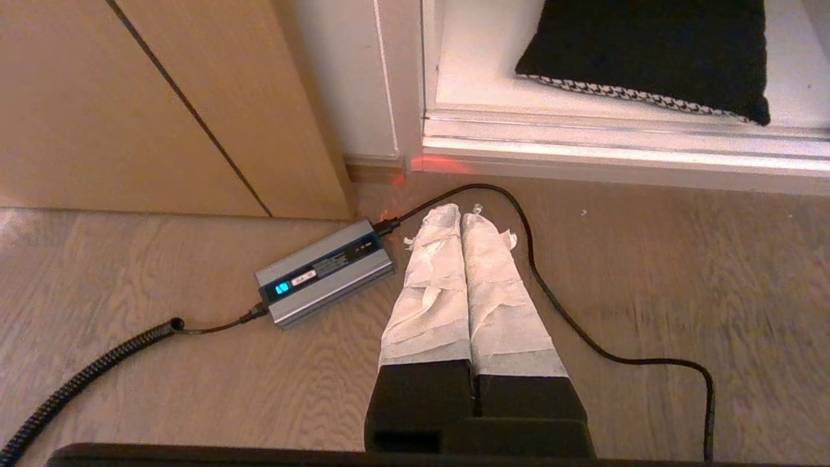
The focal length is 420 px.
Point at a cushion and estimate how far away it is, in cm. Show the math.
Position in the image: (670, 54)
Edge pixels: (518, 62), (766, 62)
Span in the image = 766 − 518 = 248 px
Real span ≈ 44.7 cm
Depth = focal length × real span / span in the image = 420 × 44.7 / 248 = 75.7 cm
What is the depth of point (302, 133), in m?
0.589
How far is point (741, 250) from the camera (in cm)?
78.5
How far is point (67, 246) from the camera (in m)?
0.855
